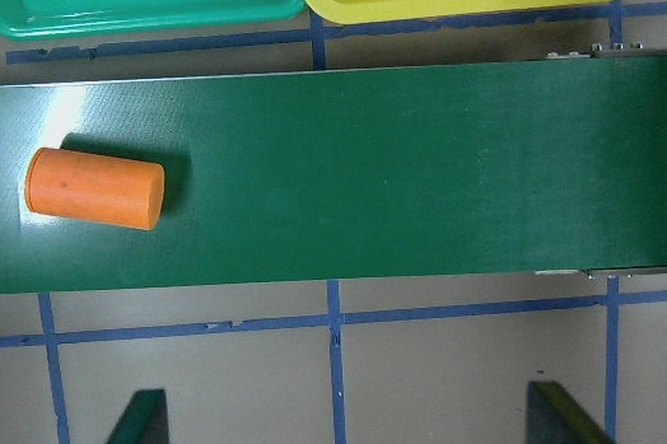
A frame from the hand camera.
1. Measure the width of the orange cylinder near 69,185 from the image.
44 millimeters
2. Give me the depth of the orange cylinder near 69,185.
394 millimeters
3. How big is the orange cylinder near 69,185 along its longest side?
90 millimeters
